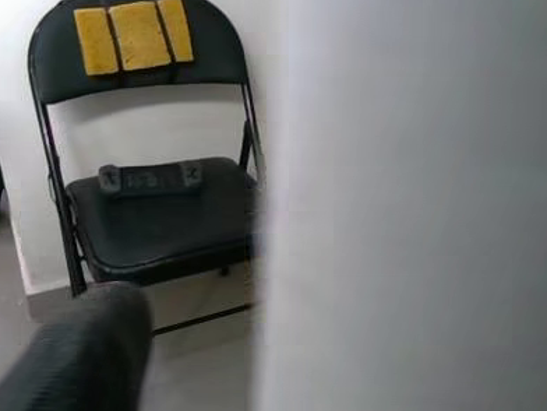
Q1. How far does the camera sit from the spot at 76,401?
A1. Estimated at 6.4 centimeters.

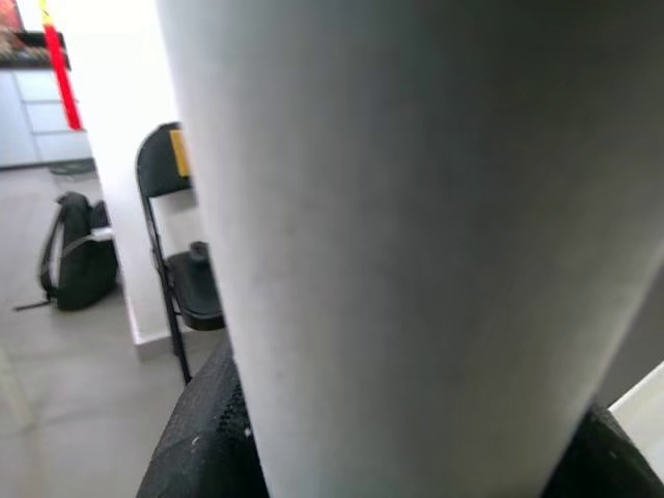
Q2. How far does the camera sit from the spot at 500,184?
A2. Estimated at 4.4 centimeters.

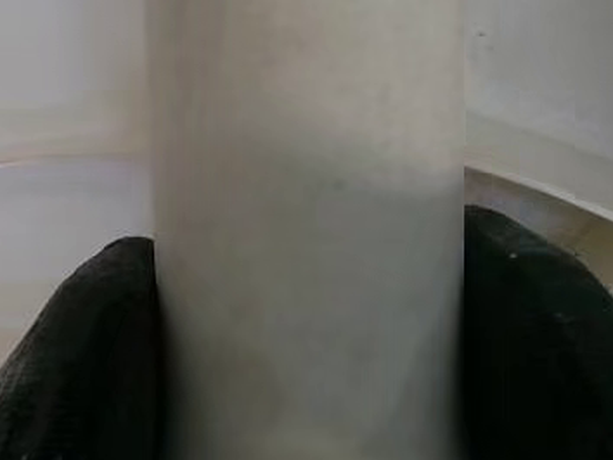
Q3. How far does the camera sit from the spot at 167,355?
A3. Estimated at 8.4 centimeters.

